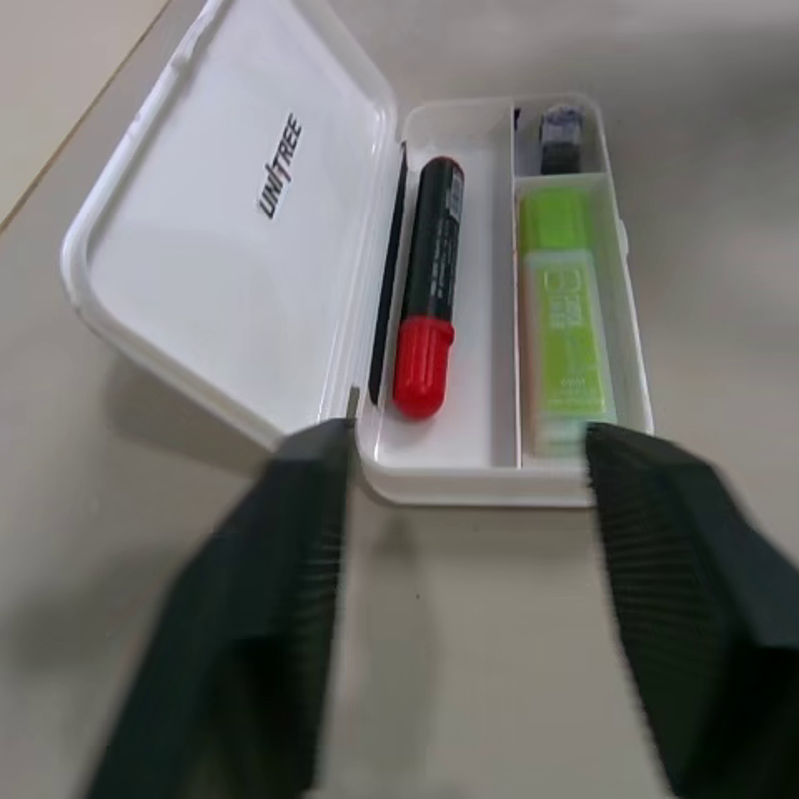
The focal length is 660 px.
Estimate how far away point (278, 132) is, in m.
0.206
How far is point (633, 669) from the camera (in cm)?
8.2
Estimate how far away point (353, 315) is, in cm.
21.2
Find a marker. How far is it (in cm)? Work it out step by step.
Pixel: (430, 283)
Opposite edges: (405, 286), (453, 291)
Size in pixels = sqrt((453 - 405)**2 + (291 - 286)**2) = 48 px
Physical size ~ 1.6 cm
Distance = focal length * physical size / size in pixels = 660 * 1.6 / 48 = 22.0 cm
